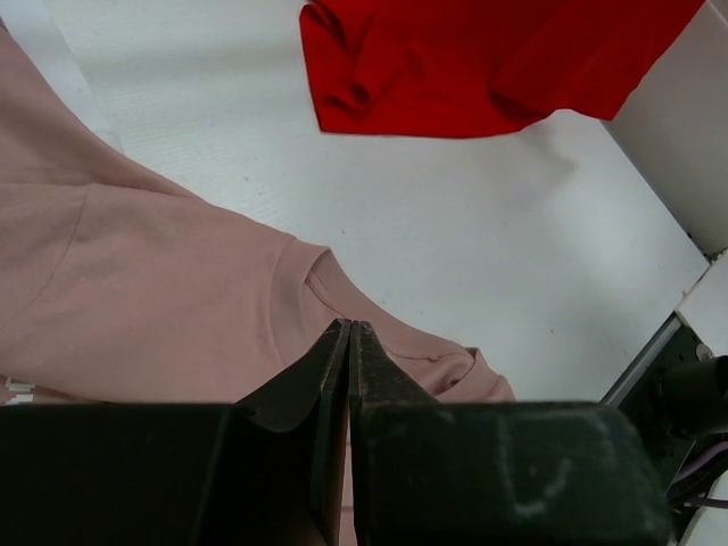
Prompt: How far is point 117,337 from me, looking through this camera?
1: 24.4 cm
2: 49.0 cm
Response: 1

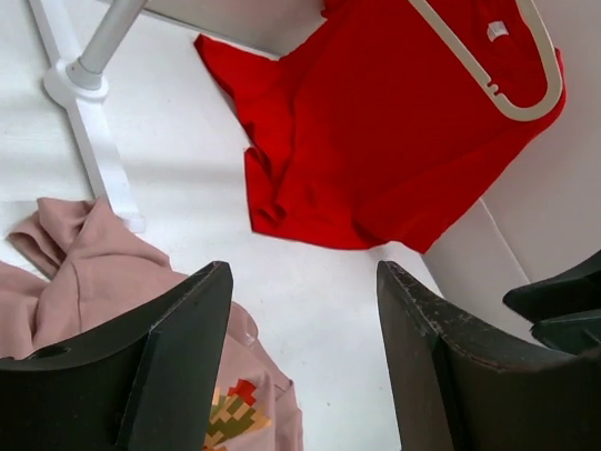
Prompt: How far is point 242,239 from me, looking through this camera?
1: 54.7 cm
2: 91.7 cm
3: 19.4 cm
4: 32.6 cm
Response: 1

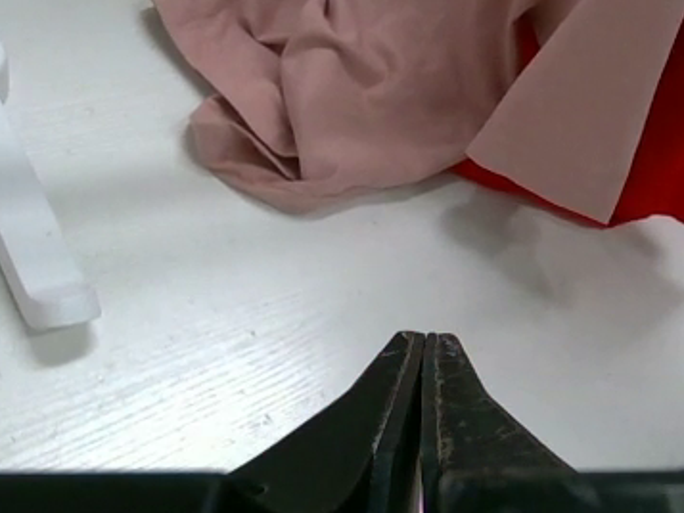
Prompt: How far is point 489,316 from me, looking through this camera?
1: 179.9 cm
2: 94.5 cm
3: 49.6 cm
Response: 3

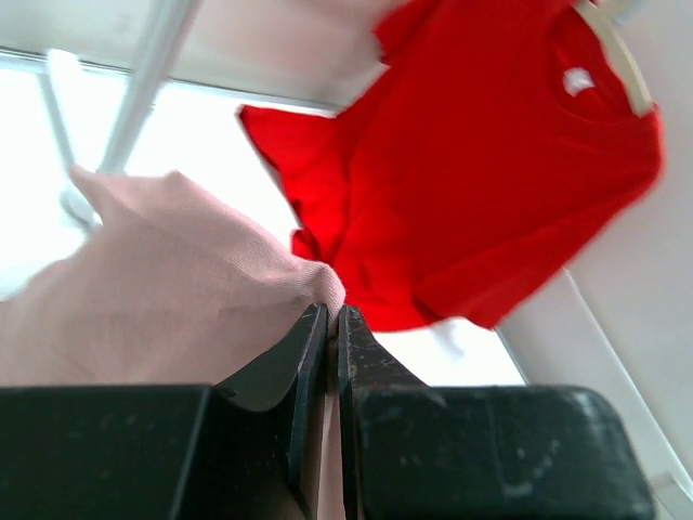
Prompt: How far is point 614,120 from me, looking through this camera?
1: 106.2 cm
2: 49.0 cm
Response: 2

